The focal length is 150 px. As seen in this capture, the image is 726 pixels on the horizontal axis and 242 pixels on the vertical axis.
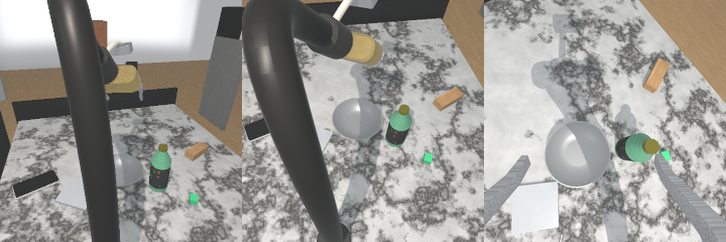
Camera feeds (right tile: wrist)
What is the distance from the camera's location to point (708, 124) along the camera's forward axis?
1.731 feet

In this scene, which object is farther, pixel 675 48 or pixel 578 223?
pixel 675 48

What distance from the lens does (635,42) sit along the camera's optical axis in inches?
21.49

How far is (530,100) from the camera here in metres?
0.438

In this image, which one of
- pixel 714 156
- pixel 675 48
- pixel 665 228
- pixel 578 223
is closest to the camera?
pixel 578 223

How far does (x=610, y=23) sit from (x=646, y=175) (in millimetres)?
537

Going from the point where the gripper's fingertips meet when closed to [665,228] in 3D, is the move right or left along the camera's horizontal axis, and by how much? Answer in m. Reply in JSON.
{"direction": "right", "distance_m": 0.184}

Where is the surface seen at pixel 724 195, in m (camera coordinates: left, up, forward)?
(-0.386, -0.242, 0.482)

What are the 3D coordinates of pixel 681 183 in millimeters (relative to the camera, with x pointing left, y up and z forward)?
(-50, -41, 97)

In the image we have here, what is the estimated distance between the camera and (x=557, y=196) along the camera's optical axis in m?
0.392

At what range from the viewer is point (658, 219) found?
1.416 feet

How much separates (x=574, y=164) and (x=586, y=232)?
0.175 m

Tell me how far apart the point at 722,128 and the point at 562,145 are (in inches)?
21.80

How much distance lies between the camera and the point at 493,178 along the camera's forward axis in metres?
0.382

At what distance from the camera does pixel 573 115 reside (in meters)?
0.451

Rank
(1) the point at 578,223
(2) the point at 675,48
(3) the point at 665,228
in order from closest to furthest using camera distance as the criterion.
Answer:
(1) the point at 578,223
(3) the point at 665,228
(2) the point at 675,48

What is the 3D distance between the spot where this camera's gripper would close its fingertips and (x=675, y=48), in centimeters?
61.4

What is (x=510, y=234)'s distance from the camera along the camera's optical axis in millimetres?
364

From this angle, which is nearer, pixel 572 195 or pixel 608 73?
pixel 572 195

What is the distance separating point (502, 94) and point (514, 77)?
0.060 m

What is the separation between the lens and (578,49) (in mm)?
500

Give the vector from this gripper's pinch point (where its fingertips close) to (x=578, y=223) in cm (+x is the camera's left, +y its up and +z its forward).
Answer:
(6.0, -23.9, 27.0)

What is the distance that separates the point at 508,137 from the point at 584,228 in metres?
0.318

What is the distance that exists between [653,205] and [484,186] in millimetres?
456

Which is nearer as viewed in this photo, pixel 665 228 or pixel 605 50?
pixel 665 228

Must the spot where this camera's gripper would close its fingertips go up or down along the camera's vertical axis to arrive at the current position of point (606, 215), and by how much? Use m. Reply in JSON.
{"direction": "down", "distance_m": 0.226}

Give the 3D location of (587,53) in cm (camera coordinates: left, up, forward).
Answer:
(5.9, 22.9, 50.3)
